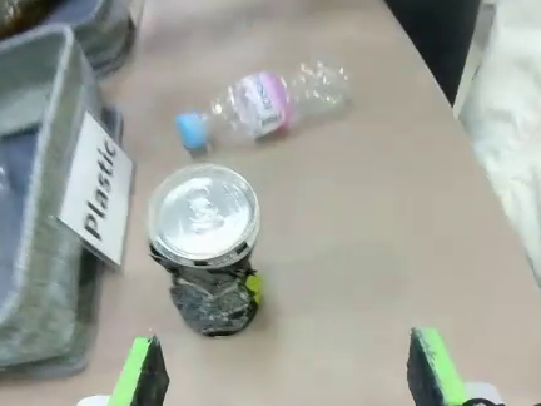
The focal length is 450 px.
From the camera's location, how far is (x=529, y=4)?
1.082ft

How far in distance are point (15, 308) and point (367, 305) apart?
238mm

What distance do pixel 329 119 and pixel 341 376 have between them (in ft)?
0.82

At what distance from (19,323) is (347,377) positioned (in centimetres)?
21.3

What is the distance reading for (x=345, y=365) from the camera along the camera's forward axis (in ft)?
0.97

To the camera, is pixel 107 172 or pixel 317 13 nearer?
pixel 107 172

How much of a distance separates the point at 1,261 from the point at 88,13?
402 millimetres

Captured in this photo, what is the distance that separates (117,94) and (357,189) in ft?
0.93

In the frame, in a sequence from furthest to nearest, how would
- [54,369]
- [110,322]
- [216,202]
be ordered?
[110,322]
[54,369]
[216,202]

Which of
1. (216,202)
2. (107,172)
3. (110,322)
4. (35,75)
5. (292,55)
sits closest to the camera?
(216,202)

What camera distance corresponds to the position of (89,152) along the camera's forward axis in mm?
338

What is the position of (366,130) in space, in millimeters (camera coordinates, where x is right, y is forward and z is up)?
(93, 432, 70)

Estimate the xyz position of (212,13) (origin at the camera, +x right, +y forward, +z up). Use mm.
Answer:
(-78, 574, 256)

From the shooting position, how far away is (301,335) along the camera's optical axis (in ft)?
1.02

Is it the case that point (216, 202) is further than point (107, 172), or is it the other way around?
point (107, 172)

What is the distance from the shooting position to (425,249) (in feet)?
1.15

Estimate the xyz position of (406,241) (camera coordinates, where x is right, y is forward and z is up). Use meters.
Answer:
(0.110, 0.356, -0.030)

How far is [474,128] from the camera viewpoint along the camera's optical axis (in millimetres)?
425

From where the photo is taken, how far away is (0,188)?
0.39 metres

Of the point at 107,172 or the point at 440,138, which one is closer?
the point at 107,172

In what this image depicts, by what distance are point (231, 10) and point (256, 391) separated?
1.588 ft

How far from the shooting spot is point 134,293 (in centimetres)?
33.1

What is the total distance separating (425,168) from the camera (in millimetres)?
403
